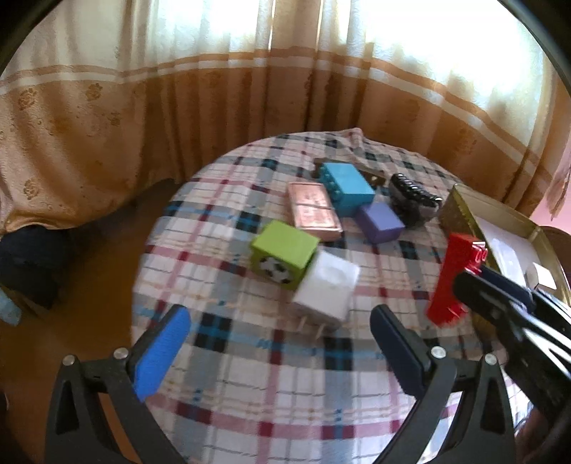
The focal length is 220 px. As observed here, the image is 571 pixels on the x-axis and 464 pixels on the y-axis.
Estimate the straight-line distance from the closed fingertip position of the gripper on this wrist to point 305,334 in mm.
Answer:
30

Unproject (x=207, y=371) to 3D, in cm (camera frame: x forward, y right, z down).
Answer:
(10.7, -4.2, 7.4)

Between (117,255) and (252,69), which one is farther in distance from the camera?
(117,255)

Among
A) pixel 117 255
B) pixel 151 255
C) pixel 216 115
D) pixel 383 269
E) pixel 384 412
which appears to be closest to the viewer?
pixel 384 412

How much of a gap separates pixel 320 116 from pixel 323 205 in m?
0.53

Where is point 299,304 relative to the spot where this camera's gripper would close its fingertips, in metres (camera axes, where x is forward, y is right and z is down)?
(0.003, 0.013, 0.003)

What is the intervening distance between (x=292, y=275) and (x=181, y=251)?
9.1cm

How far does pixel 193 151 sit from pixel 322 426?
110.8 cm

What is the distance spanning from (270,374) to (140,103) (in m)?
1.17

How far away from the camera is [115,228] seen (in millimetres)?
970

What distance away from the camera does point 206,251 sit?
167 millimetres

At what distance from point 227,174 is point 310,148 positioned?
147 mm

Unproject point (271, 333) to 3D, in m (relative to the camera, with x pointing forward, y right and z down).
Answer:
(0.132, -0.005, 0.057)

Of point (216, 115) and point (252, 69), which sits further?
point (216, 115)

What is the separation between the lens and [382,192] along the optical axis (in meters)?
0.26

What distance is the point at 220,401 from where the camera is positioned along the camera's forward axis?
3.76 inches

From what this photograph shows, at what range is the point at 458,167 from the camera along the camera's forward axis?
1.397 feet

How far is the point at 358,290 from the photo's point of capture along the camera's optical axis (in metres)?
0.16

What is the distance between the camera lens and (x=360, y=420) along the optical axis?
9.3cm

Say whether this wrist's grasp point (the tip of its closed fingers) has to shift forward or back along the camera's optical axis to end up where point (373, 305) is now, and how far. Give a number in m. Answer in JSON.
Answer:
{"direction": "forward", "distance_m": 0.024}

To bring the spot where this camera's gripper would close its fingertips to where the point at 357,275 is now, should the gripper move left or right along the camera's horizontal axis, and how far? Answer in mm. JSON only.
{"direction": "right", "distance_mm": 56}

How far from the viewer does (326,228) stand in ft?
0.61

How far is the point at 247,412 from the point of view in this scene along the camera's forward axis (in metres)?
0.09

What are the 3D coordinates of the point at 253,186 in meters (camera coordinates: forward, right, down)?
(0.234, -0.028, -0.064)

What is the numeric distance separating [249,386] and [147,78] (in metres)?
1.22

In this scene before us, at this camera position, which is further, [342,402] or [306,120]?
[306,120]

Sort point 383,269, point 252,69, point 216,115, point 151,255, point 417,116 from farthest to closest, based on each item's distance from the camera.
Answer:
point 216,115 → point 252,69 → point 417,116 → point 383,269 → point 151,255
